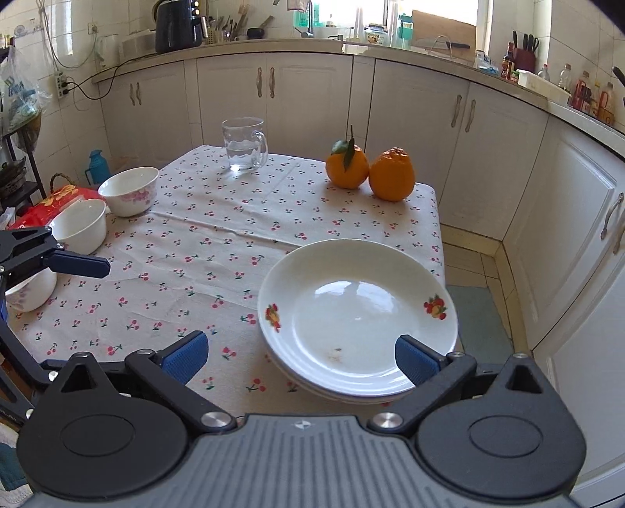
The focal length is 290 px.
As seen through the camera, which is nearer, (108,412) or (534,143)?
(108,412)

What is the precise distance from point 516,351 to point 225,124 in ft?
3.780

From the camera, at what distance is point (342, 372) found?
233 mm

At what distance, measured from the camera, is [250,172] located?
1.769 ft

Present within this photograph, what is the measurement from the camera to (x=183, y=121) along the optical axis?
1321 mm

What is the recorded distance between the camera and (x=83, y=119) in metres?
1.257

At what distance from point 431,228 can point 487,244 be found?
1057 mm

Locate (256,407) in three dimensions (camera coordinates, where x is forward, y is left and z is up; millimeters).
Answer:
(220, 38, -116)

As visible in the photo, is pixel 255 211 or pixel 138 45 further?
pixel 138 45

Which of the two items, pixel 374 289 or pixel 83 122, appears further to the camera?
pixel 83 122

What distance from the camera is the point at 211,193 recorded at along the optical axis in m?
0.473

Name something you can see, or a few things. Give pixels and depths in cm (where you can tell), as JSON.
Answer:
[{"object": "black electric kettle", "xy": [177, 25]}, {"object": "sink tap", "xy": [310, 11]}, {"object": "cherry-print cloth", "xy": [234, 250], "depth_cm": 36.6}]

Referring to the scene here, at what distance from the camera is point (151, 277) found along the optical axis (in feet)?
1.059

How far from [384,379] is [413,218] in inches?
12.06

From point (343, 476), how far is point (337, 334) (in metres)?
0.233

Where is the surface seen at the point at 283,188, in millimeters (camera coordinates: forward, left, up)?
(493, 33, 137)

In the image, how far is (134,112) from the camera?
4.402 ft

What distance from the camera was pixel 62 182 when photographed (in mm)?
1242
